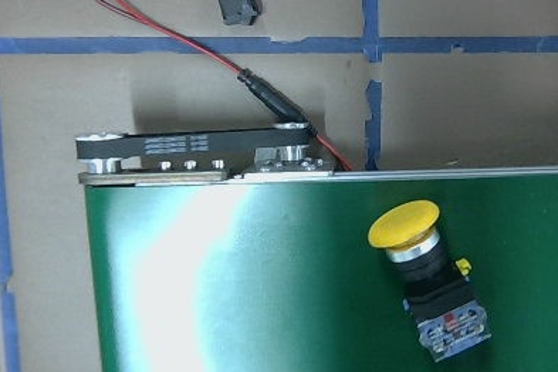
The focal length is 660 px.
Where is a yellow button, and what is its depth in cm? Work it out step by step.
Pixel: (405, 223)
Edges: (369, 243), (438, 208)
Span in pixels = √((438 − 369)² + (243 − 208)²) = 77 px
Physical span ≈ 4.1 cm
Distance = focal length × physical span / span in pixels = 660 × 4.1 / 77 = 35.1 cm
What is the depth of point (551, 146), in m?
0.419
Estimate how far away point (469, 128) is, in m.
0.417
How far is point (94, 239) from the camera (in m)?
0.356
